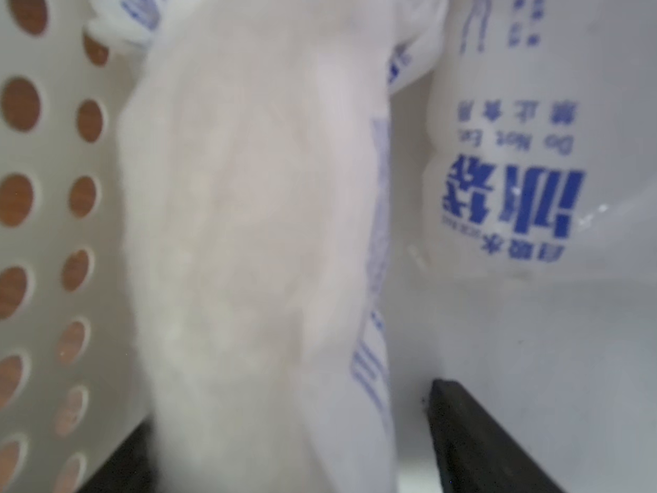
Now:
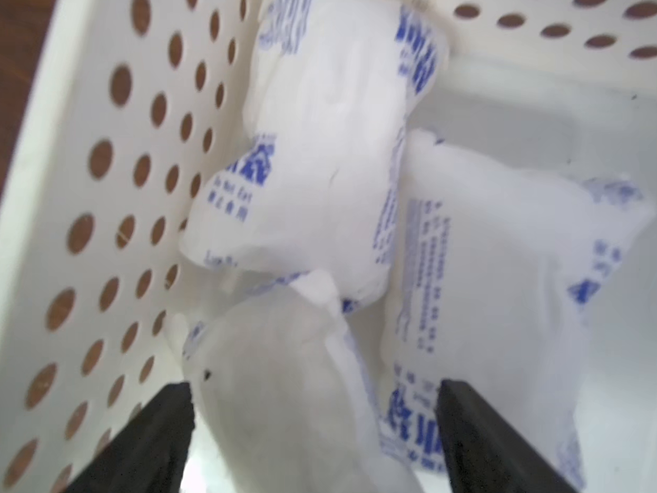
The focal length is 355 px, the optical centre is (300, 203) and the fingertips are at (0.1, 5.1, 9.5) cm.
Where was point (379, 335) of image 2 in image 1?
[426, 96]
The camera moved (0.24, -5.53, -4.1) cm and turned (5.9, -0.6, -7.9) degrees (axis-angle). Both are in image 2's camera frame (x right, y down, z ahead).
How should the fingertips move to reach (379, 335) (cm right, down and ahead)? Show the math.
Same point in image 1: (426, 96)
Lens distortion: small, but non-square pixels can throw off triangulation
Depth by eye ≈ 13.2 cm
Right of the camera ≈ 2.9 cm
Down from the camera ≈ 4.6 cm
Offset = (right, down, depth) - fingertips = (2.9, 4.6, 13.2) - (0.1, 5.1, 9.5) = (2.8, -0.5, 3.7) cm
Between the fingers? no
